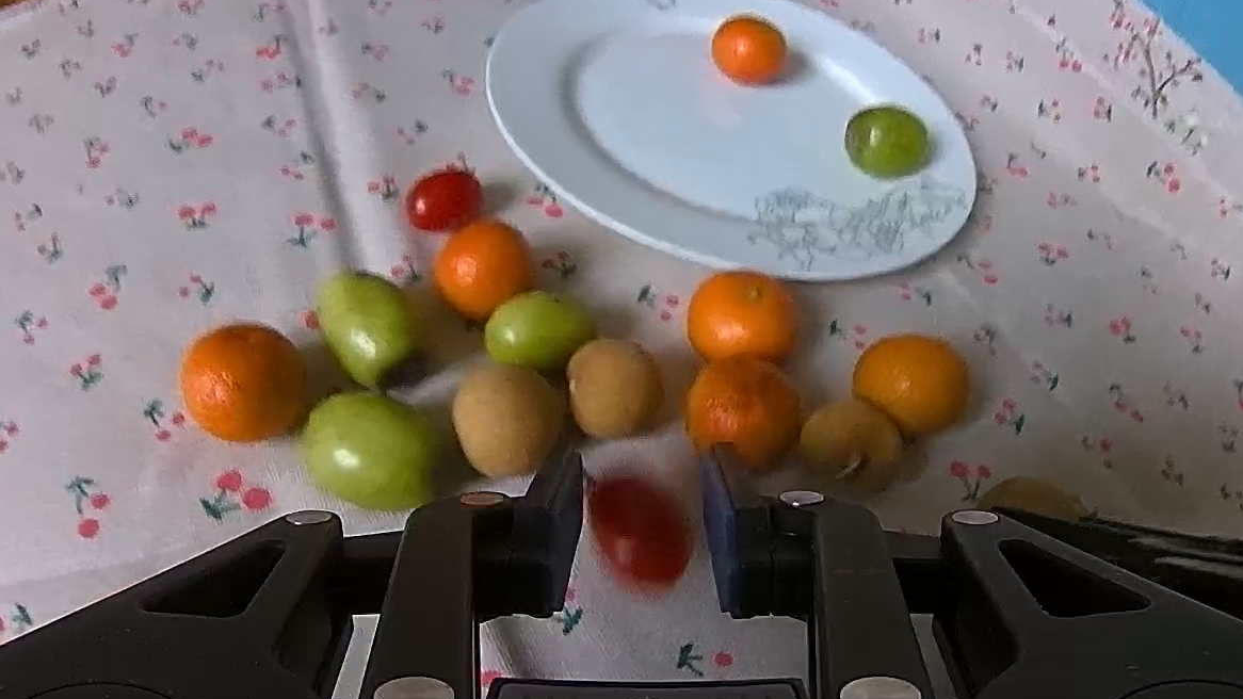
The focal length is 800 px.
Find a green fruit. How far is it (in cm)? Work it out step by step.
Position in the image: (885, 140)
Edge pixels: (890, 106), (890, 179)
Apparent size = 179 - 106 = 73 px
True size: about 2.9 cm
Depth = focal length * true size / apparent size = 800 * 2.9 / 73 = 31.8 cm
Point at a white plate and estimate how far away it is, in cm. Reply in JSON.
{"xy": [648, 165], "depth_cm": 28.9}
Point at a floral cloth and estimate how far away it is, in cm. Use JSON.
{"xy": [114, 177], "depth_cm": 24.2}
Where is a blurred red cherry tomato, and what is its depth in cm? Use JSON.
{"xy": [639, 526], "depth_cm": 18.7}
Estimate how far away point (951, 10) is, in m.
0.414
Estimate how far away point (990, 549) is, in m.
0.086
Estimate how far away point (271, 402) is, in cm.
17.7
